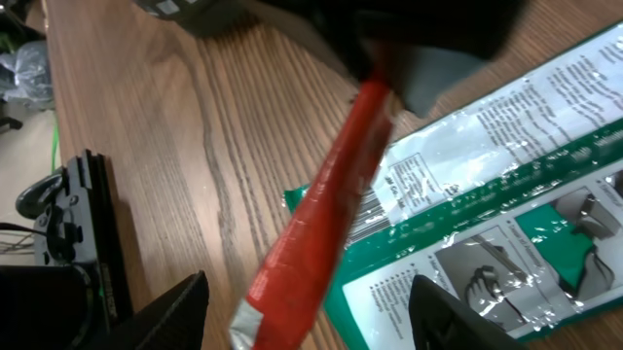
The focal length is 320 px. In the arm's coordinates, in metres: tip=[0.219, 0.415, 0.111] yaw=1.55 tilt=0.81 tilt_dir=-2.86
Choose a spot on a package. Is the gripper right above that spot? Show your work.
Package: at (490, 217)
Where the gripper would land: (307, 290)
Offset right in the image ≈ 0.075 m
Offset up in the image ≈ 0.038 m
Image right, in the arm's axes = (cos(yaw), sin(yaw)) = (cos(1.55), sin(1.55)) = (0.021, 1.000)
Image up, in the arm's axes = (-sin(yaw), cos(yaw)) = (-1.000, 0.021)
Move = offset right * image right + offset up * image up = 0.075 * (0.021, 1.000) + 0.038 * (-1.000, 0.021) = (-0.036, 0.076) m
Goal = tip + move = (0.219, 0.415) + (-0.036, 0.076) = (0.183, 0.491) m
Distance to move = sqrt((-0.036)^2 + 0.076^2) = 0.084 m
Lined up (within 0.02 m)? 0.084 >= 0.02, so no
